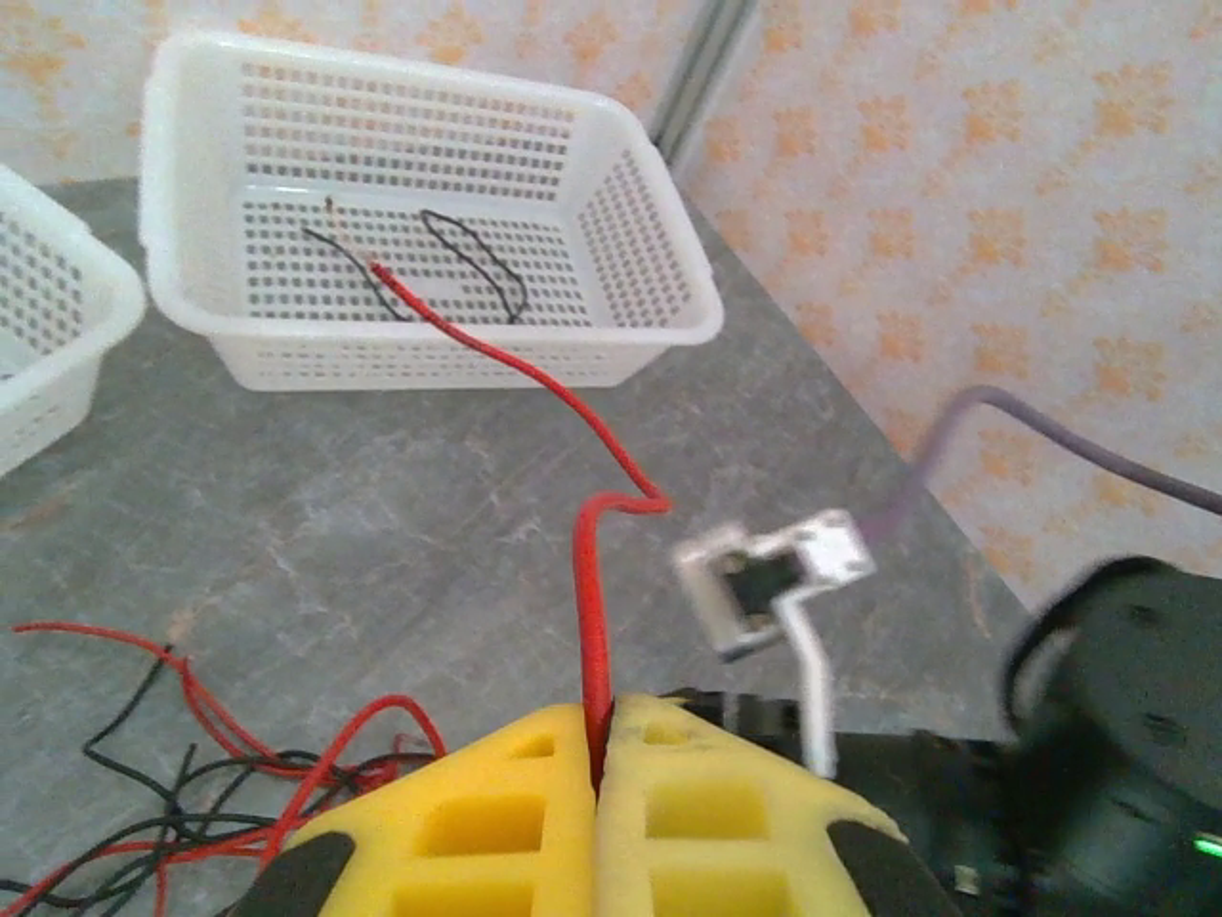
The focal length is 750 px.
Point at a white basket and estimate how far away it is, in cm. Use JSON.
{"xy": [264, 128], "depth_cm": 54.4}
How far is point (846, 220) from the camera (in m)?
0.705
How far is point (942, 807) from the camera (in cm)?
20.8
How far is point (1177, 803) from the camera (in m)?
0.145
